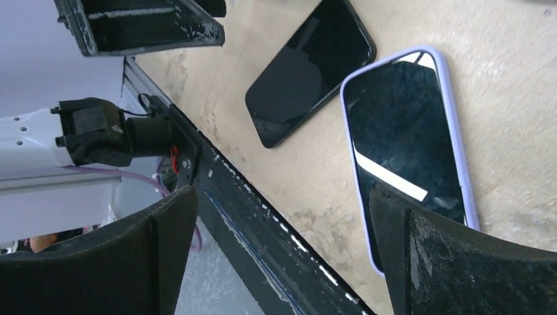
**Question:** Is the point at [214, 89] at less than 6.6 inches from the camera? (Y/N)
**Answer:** N

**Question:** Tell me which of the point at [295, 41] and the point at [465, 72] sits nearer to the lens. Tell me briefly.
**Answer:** The closer one is the point at [465, 72].

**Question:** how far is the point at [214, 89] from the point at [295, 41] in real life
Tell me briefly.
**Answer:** Roughly 6.4 inches.

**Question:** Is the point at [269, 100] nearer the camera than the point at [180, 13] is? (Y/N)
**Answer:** N

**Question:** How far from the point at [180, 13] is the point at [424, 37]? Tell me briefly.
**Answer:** My estimate is 6.2 inches.

